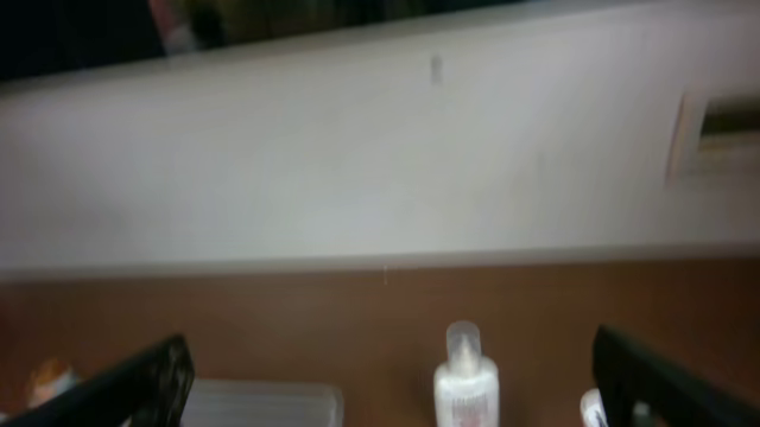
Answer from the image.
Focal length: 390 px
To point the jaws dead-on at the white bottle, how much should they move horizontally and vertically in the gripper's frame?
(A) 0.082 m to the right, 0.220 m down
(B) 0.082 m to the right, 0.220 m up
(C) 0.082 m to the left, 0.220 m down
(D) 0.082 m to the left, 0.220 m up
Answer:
A
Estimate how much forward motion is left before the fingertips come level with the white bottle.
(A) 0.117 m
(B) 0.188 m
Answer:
B
